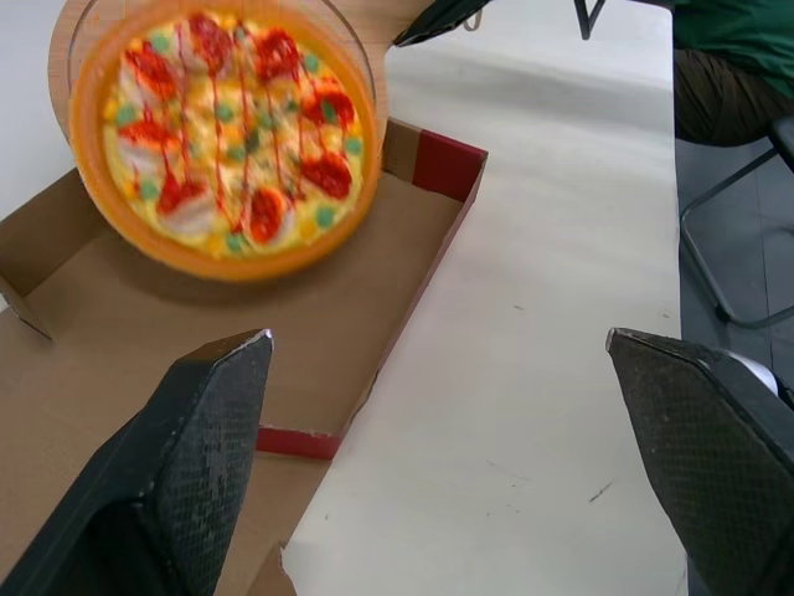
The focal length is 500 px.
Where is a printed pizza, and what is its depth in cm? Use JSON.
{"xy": [236, 148], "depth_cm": 26.6}
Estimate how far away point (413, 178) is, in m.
0.35
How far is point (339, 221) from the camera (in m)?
0.28
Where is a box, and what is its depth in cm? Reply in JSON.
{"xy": [97, 322], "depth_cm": 26.7}
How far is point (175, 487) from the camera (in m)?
0.06
